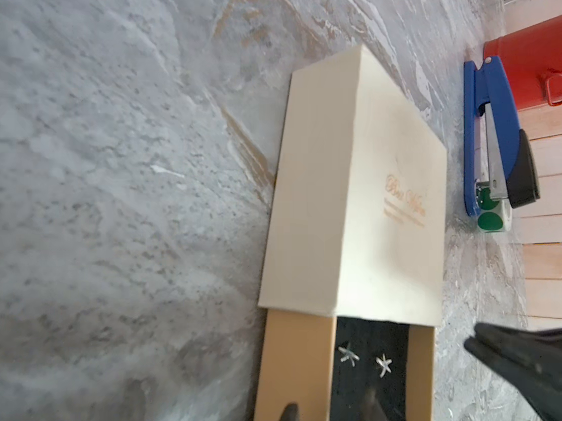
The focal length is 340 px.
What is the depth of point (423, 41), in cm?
26.9
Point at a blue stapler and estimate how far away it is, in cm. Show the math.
Pixel: (500, 168)
Opposite edges: (480, 68), (507, 229)
Apparent size = √((507 − 480)² + (229 − 68)²) = 163 px
Actual size ≈ 16.0 cm
Depth = focal length × actual size ÷ apparent size = 340 × 16.0 ÷ 163 = 33.4 cm
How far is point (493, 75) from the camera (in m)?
0.34
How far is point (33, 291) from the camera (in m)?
0.07
